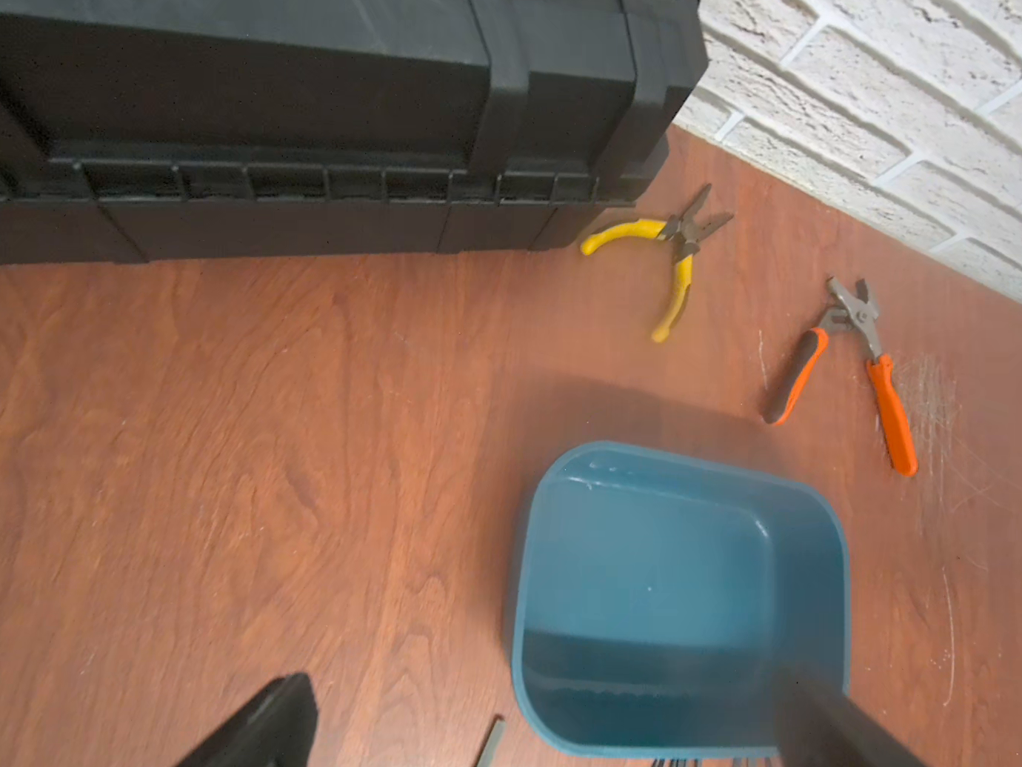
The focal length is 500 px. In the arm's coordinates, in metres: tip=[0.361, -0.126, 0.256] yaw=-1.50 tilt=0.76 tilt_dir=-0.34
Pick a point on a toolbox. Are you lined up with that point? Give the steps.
Toolbox: at (101, 104)
Spot straight below the gripper: (412, 575)
Gap right in the picture ≈ -0.134 m
Gap up in the picture ≈ 0.173 m
Picture right, in the arm's axes = (cos(yaw), sin(yaw)) = (cos(-1.50), sin(-1.50)) = (0.071, -0.997)
Picture up, in the arm's axes = (-sin(yaw), cos(yaw)) = (0.997, 0.071)
Move = gap right × picture right + gap up × picture up = -0.134 × (0.071, -0.997) + 0.173 × (0.997, 0.071) = (0.163, 0.146) m
Target = tip + move = (0.361, -0.126) + (0.163, 0.146) = (0.524, 0.020) m
Distance to move = √(0.163² + 0.146²) = 0.219 m
Lined up (within 0.02 m)? 0.219 ≥ 0.02, so no
